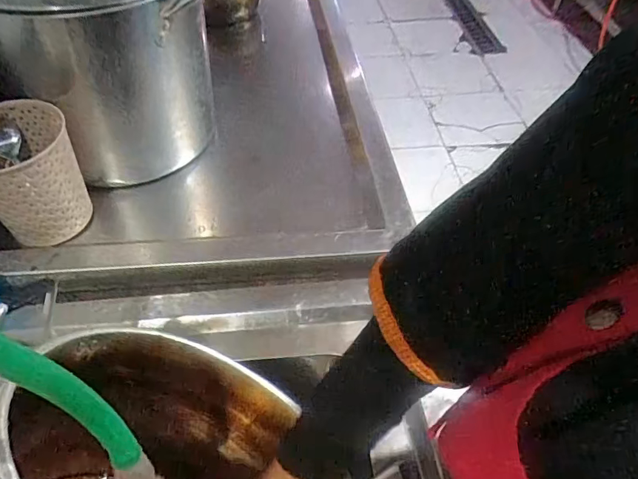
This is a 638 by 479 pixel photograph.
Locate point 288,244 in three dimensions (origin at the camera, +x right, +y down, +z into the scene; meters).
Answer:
(-0.043, 0.009, 0.616)

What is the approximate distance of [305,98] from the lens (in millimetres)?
1286

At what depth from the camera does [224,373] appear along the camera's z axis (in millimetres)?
528

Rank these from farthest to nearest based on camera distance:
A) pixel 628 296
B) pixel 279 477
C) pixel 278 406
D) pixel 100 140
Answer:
1. pixel 100 140
2. pixel 278 406
3. pixel 279 477
4. pixel 628 296

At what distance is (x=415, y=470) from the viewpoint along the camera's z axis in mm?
427

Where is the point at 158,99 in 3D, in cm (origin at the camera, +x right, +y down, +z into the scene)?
(-22.2, -18.7, 65.0)

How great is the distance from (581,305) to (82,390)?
26.2 centimetres

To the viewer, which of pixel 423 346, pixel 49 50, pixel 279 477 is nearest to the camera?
pixel 423 346

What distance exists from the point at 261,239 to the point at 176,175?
205 millimetres

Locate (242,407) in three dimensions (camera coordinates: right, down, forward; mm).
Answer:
(-91, 196, 529)

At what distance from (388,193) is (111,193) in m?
0.400

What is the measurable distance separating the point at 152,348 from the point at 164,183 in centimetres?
31.9

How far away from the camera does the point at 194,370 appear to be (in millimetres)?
515

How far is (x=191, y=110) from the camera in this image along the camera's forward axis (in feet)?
2.317

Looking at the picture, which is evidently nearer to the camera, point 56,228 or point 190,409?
point 190,409

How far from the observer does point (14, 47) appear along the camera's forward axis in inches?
21.85

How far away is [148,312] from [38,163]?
0.210m

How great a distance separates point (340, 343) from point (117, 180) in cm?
40.5

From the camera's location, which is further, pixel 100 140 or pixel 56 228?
pixel 100 140

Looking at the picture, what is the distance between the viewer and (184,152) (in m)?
0.727

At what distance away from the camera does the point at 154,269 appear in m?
0.578

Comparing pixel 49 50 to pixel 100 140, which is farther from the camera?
pixel 100 140

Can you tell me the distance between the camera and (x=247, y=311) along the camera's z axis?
1.861ft
